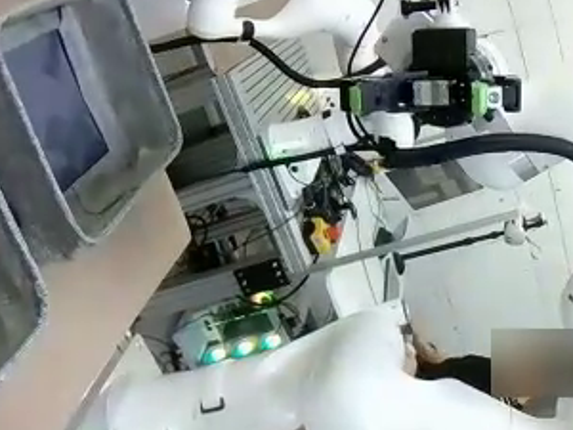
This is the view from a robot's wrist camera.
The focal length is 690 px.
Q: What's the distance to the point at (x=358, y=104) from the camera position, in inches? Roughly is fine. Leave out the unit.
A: 21
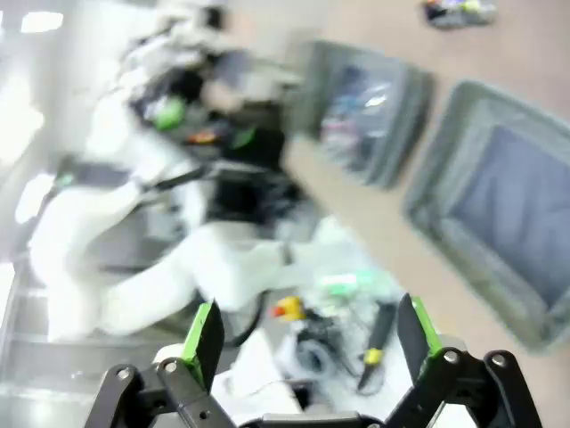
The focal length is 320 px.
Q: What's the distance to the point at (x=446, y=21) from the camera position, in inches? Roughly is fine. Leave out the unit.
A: 16
